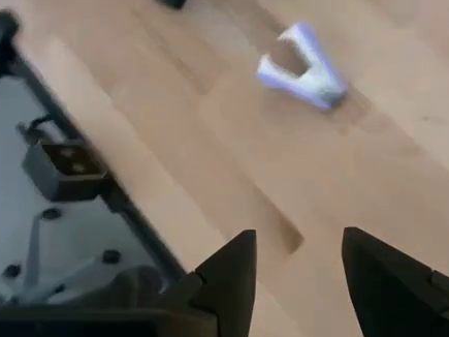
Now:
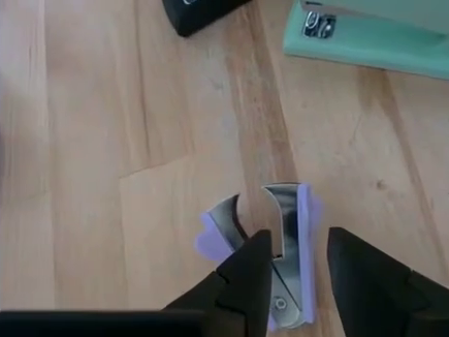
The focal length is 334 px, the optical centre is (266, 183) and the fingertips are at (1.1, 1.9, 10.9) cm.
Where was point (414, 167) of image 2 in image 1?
out of view
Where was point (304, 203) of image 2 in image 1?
[302, 31]
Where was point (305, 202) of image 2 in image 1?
[302, 31]
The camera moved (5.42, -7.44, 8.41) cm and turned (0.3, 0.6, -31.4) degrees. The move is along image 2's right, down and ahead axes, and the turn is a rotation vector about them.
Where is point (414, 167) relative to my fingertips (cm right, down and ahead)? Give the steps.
Match in image 1: out of view, so can't triangulate
Depth by eye ≈ 13.1 cm
Right of the camera = (x - centre x) × depth / focal length = (414 - 266) × 13.1 / 334 = 5.8 cm
Down from the camera = (y - centre y) × depth / focal length = (167 - 183) × 13.1 / 334 = -0.6 cm
Offset = (right, down, depth) - fingertips = (5.8, -0.6, 13.1) - (1.1, 1.9, 10.9) = (4.7, -2.5, 2.2) cm
Is that point where the fingertips would close? no
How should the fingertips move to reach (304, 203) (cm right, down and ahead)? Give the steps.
Match in image 1: (302, 31)
Lens distortion: small
Corrected for the turn = (302, 31) rotated by (-0.3, -0.6, 31.4) degrees = (372, 73)
Disparity in y = 73 - 203 = -130 px
Pixels from centre = 73 - 183 = -110 px
Depth = (focal length × move down - pixels from centre × move ahead) / disparity = (334 × (-7.44) - (-110) × 8.41) / (-130) = (-2484.96 - (-925.1)) / (-130) = -1559.86 / (-130) = 12.0 cm
Right of the camera = (x - centre x) × depth / focal length = (304 - 266) × 12.0 / 334 = 1.4 cm
Down from the camera = (y - centre y) × depth / focal length = (203 - 183) × 12.0 / 334 = 0.7 cm
Offset = (right, down, depth) - fingertips = (1.4, 0.7, 12.0) - (1.1, 1.9, 10.9) = (0.3, -1.2, 1.1) cm
Is that point where the fingertips would close? maybe
